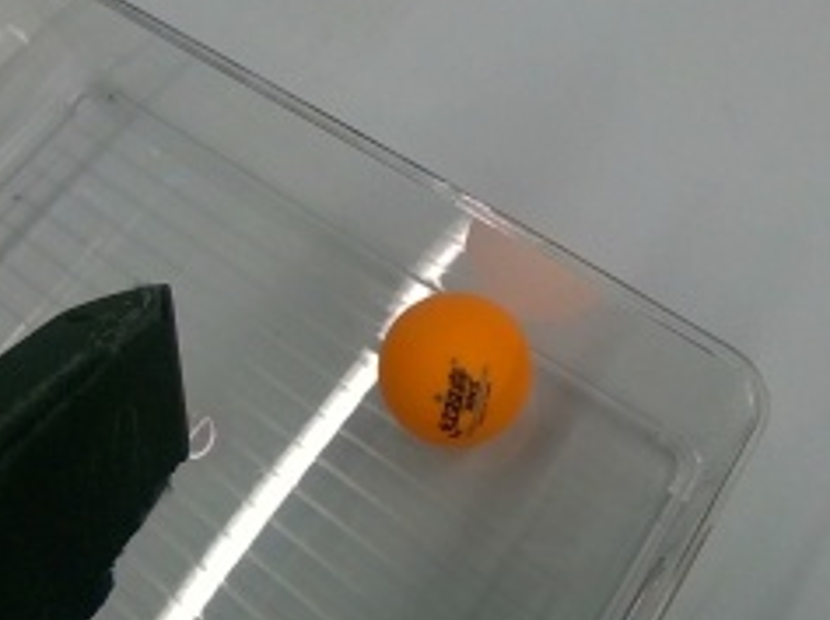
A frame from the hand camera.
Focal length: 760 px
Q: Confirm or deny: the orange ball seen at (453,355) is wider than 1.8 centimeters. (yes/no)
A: Yes.
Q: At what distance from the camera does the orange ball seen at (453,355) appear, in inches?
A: 7.3 inches.
